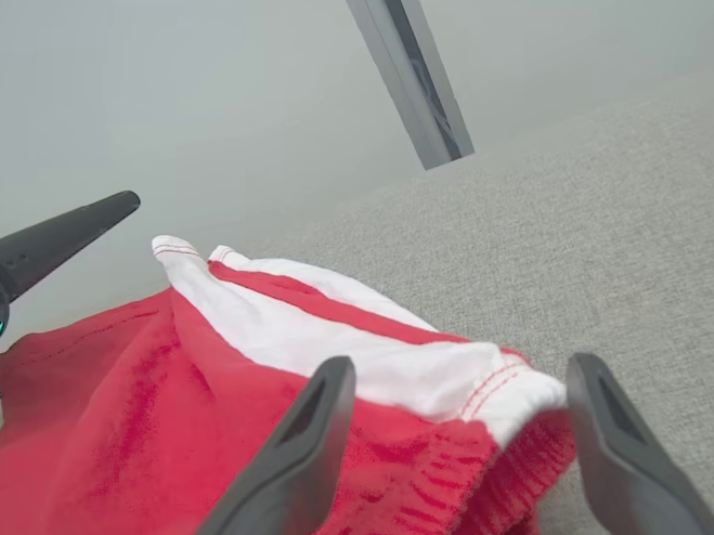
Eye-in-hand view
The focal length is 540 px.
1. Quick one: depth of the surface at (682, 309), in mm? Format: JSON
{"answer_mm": 161}
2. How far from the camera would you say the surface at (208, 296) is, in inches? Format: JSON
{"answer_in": 11.0}
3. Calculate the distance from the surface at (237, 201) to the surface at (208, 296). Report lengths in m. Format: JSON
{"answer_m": 0.489}
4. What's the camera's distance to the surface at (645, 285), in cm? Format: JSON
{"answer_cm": 17.7}
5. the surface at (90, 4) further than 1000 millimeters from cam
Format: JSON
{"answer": false}
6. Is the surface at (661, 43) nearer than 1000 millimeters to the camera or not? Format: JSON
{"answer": true}
